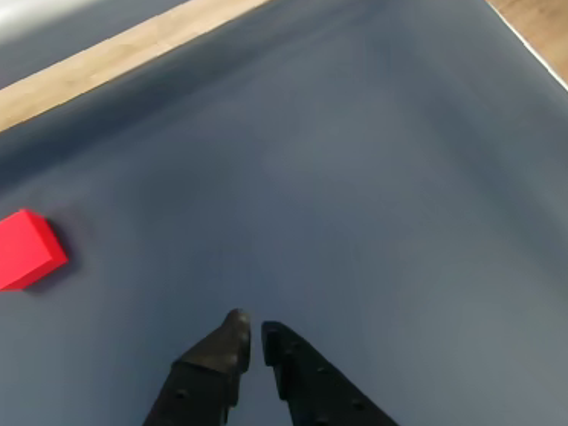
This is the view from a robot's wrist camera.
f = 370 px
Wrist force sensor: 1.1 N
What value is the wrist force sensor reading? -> 1.1 N
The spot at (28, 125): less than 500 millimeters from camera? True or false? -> True.
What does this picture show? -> It shows a robot gripper's black fingers over a dark blue-grey surface with a red block off to the left.
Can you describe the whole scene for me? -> A dark blue-grey surface fills most of the view, with a red block at the left edge and a pale wooden strip across the upper left. Two black gripper fingers reach in from the bottom. A bit of brown wood-like surface shows in the top right corner.
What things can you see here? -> A red block, black gripper fingers, a dark blue-grey surface, a wooden strip
